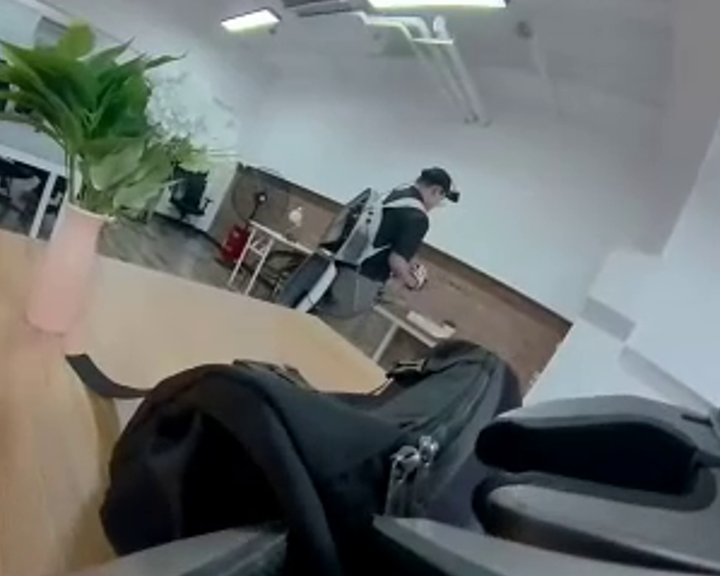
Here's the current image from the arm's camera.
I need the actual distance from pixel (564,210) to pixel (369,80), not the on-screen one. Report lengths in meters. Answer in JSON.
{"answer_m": 2.787}
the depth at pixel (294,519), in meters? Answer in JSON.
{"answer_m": 0.086}
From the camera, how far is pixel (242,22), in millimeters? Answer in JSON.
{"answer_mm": 3896}
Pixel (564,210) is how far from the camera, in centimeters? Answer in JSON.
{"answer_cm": 290.7}
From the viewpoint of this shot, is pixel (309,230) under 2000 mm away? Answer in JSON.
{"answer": false}
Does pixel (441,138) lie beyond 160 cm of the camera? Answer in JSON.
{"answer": true}
